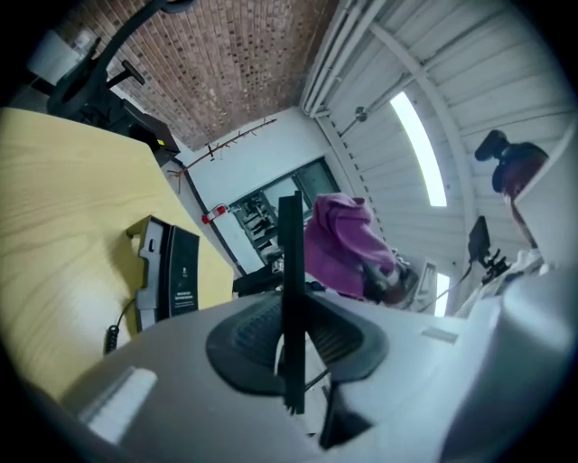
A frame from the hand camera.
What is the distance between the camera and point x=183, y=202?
Maybe 166.0 centimeters.
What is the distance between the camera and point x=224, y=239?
Maybe 237.2 centimeters.
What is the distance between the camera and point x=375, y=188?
Maybe 212.8 centimeters.
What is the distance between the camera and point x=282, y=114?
Maybe 208.8 centimeters.
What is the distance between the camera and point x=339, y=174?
Maybe 248.2 centimeters.
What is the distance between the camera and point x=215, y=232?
Maybe 230.6 centimeters.
